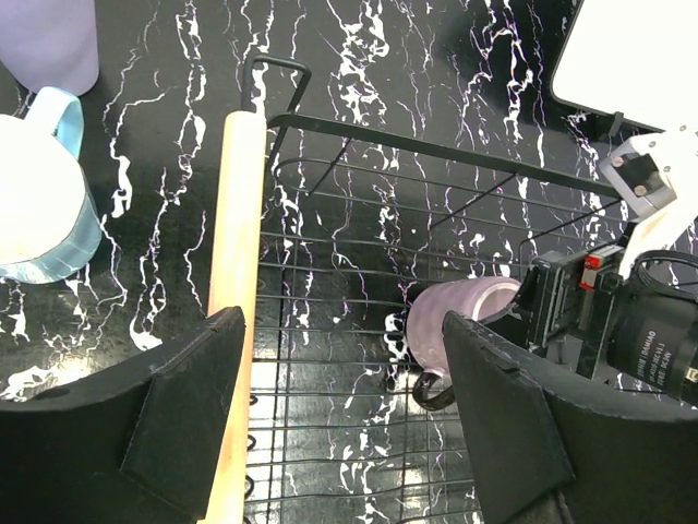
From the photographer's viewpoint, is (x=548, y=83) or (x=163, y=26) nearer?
(x=163, y=26)

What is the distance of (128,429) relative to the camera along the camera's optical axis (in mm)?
71

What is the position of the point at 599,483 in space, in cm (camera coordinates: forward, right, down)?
(6.1, 3.6, 3.2)

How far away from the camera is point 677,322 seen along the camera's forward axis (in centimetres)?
21.7

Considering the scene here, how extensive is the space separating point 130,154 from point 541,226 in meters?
0.445

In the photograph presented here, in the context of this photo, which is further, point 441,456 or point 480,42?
point 480,42

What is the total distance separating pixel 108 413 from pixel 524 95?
0.593 metres

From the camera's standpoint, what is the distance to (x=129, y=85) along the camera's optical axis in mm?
359

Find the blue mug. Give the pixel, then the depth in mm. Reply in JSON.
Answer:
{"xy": [38, 213], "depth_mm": 222}

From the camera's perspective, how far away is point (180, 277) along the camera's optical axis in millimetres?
348

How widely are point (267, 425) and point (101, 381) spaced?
0.963ft

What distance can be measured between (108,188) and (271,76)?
18.3cm

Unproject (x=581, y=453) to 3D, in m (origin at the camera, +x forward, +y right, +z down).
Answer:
(0.064, 0.035, 0.029)

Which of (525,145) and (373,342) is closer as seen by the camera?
(373,342)

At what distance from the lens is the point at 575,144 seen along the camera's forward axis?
1.840 ft

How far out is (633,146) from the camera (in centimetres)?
22.0

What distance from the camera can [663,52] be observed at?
1.752 feet

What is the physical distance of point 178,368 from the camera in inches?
3.63
